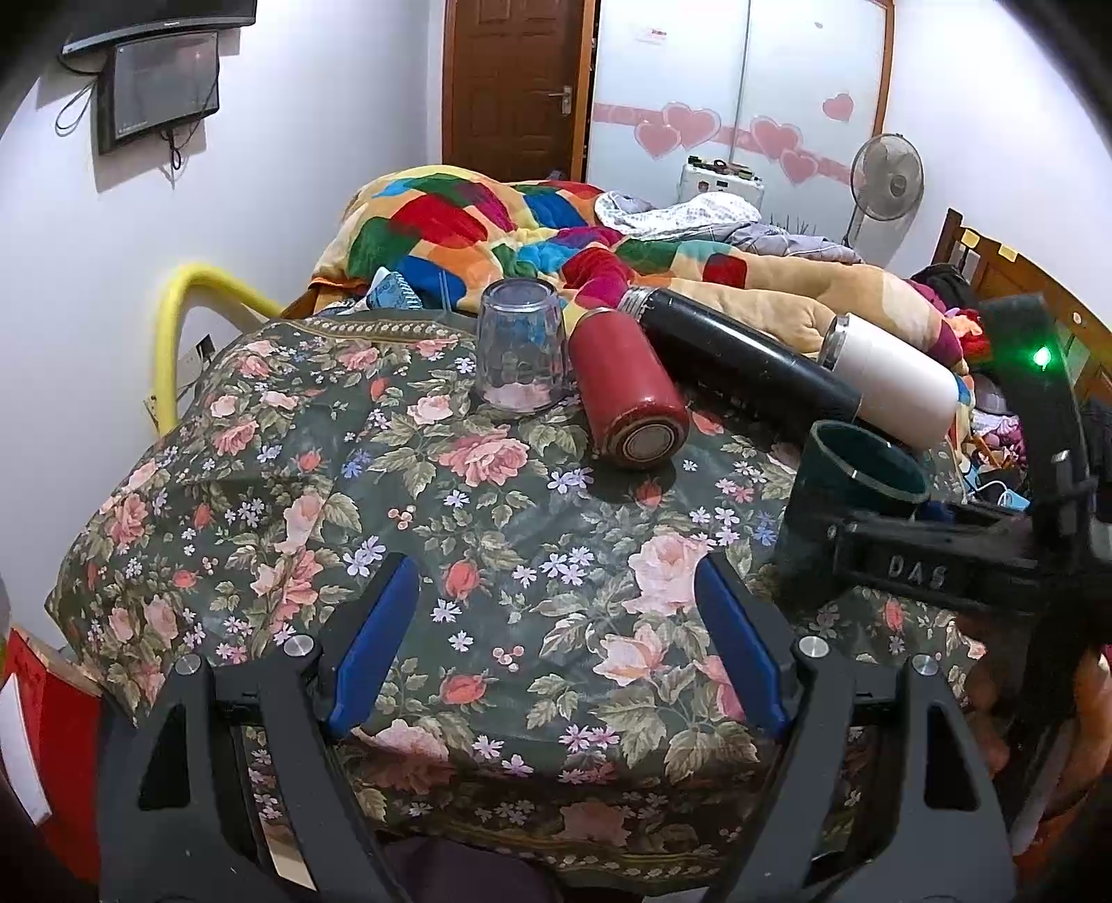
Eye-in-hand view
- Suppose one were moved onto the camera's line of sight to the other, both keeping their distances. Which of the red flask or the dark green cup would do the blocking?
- the dark green cup
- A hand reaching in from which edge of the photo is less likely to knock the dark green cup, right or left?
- left
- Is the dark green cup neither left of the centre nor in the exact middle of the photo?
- yes
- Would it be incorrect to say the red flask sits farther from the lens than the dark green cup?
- no
